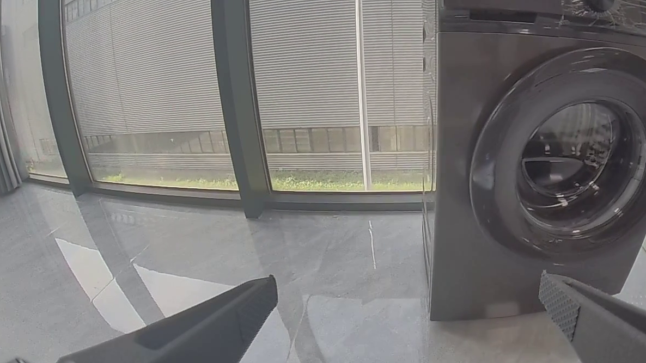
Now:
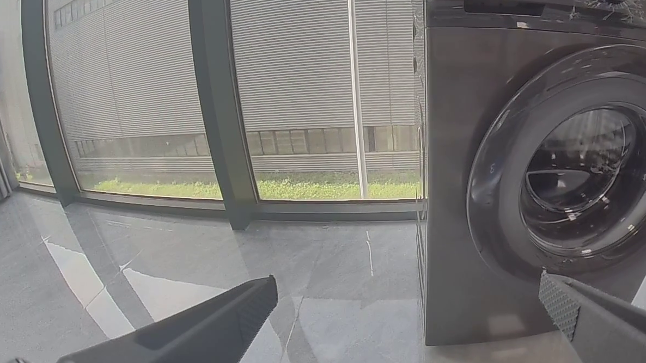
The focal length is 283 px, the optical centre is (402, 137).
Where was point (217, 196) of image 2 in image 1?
[230, 187]
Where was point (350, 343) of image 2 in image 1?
[360, 319]
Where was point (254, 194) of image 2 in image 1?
[267, 184]
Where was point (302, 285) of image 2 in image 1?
[313, 269]
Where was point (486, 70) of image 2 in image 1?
[487, 68]
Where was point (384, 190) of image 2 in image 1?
[388, 187]
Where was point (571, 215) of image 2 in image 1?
[563, 201]
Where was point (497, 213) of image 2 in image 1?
[494, 197]
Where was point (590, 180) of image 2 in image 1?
[582, 170]
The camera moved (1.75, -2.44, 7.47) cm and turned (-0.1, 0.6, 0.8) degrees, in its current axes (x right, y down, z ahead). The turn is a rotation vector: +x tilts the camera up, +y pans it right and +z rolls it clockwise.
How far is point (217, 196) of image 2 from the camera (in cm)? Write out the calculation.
Same point in image 1: (230, 187)
Lens distortion: too large to triangulate
Depth ~ 118.4 cm
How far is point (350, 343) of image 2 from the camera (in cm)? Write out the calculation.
Same point in image 1: (360, 319)
Lens distortion: too large to triangulate
Depth ~ 61.0 cm
